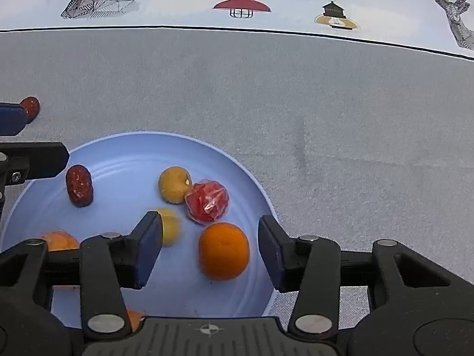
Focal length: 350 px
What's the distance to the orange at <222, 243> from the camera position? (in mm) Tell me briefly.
Looking through the camera, the orange at <222, 243> is about 218 mm away.
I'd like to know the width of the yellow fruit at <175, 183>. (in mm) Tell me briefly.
The yellow fruit at <175, 183> has a width of 25 mm.
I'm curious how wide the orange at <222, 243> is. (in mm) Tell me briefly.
The orange at <222, 243> has a width of 33 mm.
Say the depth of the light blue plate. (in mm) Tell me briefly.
The light blue plate sits 291 mm from the camera.
